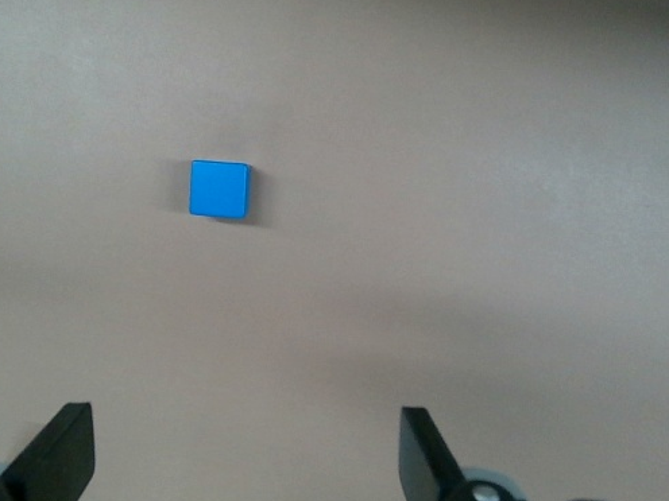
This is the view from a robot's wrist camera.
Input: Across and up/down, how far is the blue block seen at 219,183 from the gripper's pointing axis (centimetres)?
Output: 4.6 cm to the left, 6.5 cm up.
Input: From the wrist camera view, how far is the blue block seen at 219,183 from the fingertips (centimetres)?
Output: 32.0 cm.
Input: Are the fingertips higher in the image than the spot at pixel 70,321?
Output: No.
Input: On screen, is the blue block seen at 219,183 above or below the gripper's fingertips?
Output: Above.
